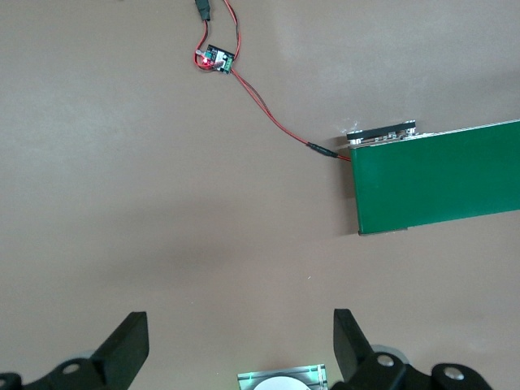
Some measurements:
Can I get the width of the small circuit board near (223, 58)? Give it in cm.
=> About 3.4 centimeters
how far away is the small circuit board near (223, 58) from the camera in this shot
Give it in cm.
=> About 54.3 centimeters
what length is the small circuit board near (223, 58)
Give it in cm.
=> About 5.0 centimeters
